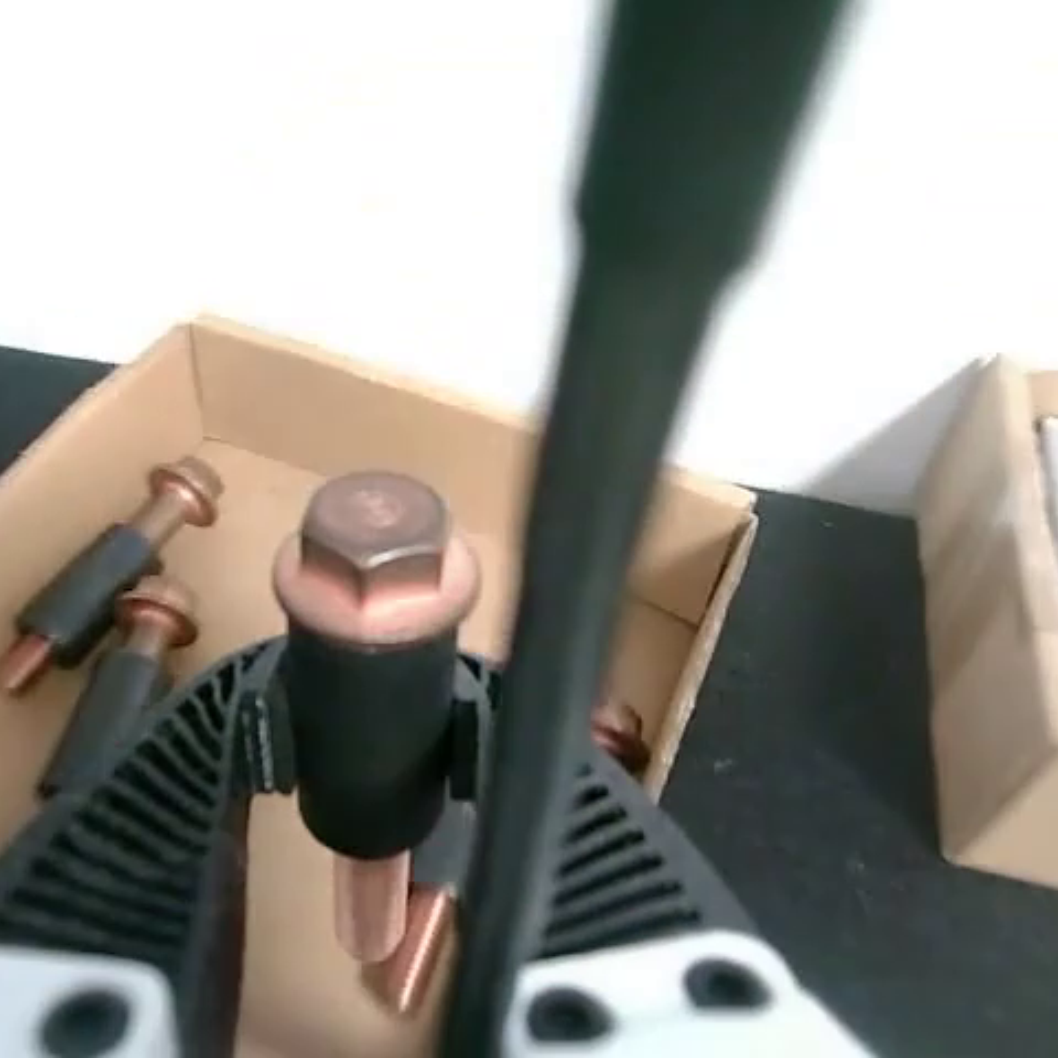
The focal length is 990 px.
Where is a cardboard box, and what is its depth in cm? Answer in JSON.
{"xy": [1010, 717], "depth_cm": 21.1}
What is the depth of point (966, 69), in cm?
20.8
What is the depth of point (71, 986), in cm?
7.2
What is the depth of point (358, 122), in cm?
24.7
